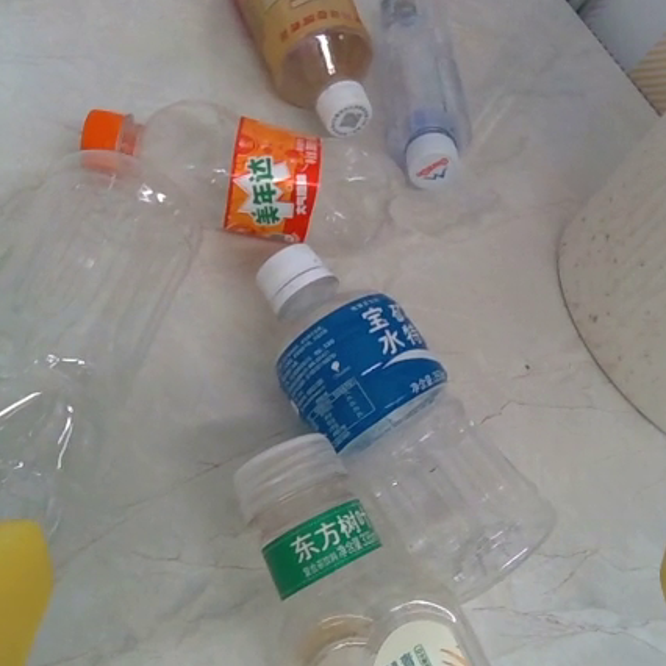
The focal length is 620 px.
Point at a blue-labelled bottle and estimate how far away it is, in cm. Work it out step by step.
Position in the image: (360, 369)
Opposite edges: (339, 453), (446, 373)
Apparent size = sqrt((446 - 339)^2 + (453 - 373)^2) = 134 px
Real size ≈ 5.4 cm
Distance from the camera = focal length * real size / apparent size = 620 * 5.4 / 134 = 25.0 cm
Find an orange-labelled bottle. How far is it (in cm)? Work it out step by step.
Position in the image: (269, 179)
Opposite edges: (82, 128), (385, 214)
Apparent size = sqrt((385 - 82)^2 + (214 - 128)^2) = 315 px
Real size ≈ 14.9 cm
Distance from the camera = focal length * real size / apparent size = 620 * 14.9 / 315 = 29.3 cm
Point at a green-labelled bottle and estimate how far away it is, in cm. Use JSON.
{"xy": [329, 546], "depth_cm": 20.4}
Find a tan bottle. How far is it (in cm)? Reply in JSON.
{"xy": [305, 14], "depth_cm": 36.2}
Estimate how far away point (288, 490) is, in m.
0.21
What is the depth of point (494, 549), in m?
0.23
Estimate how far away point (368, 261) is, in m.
0.35
